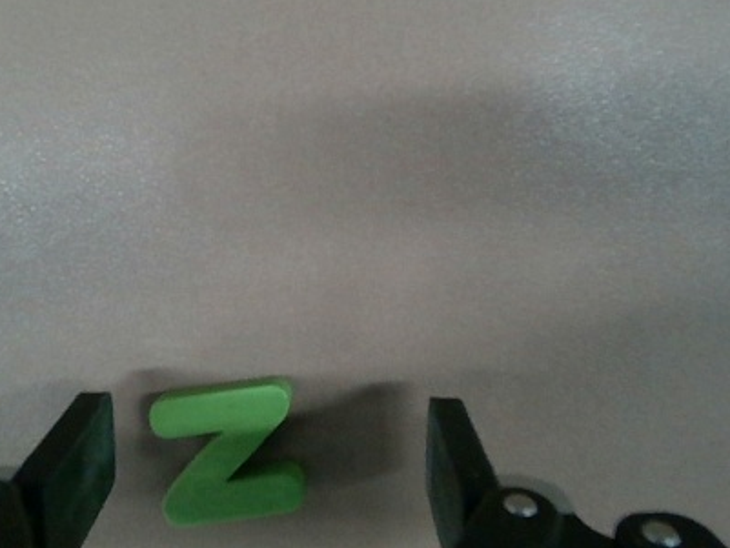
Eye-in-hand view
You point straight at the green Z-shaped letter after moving 0.5 in left and 0.3 in down.
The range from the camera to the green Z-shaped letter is 6.2 in.
